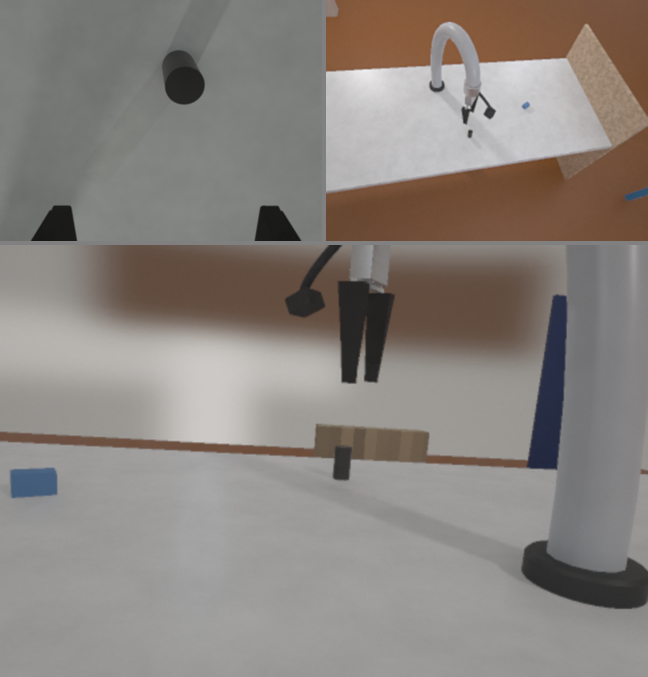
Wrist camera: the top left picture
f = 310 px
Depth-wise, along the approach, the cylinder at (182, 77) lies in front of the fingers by 10 centimetres.
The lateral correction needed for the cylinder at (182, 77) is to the right.
